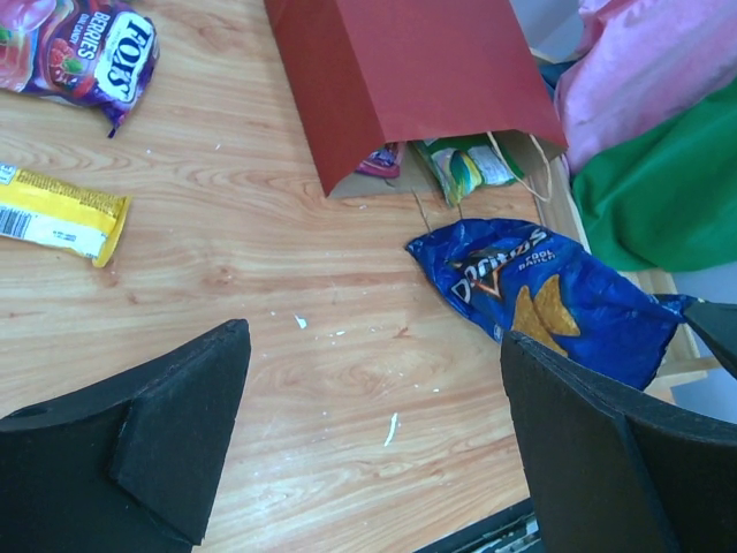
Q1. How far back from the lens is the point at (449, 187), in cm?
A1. 56.2 centimeters

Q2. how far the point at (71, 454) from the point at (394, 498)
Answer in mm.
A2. 402 millimeters

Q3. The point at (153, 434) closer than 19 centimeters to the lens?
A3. yes

